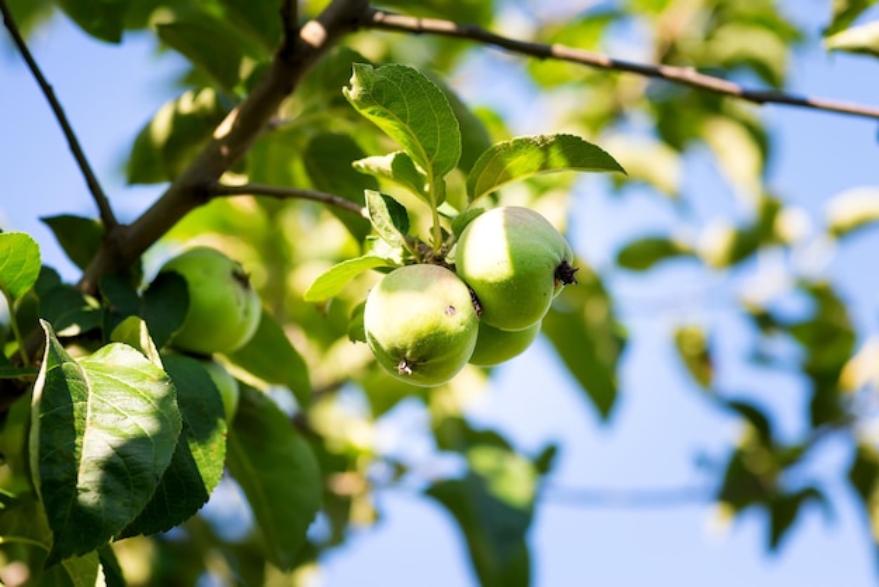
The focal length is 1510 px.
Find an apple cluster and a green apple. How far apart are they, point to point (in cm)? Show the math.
Apple cluster: pixel (471, 299), depth ~ 55.5 cm
Green apple: pixel (513, 266), depth ~ 54.4 cm
Offset in the image plane ~ 1.9 cm
Depth offset = 55.5 - 54.4 = 1.1 cm
Distance = sqrt(offset in the image plane**2 + depth offset**2) = sqrt(1.9**2 + 1.1**2) = 2.2 cm
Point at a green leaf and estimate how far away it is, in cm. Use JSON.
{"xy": [97, 437], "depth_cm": 50.2}
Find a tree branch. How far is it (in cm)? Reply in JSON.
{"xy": [288, 195], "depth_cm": 62.9}
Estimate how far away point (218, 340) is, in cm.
66.4
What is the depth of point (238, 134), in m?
0.67
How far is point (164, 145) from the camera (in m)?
0.73
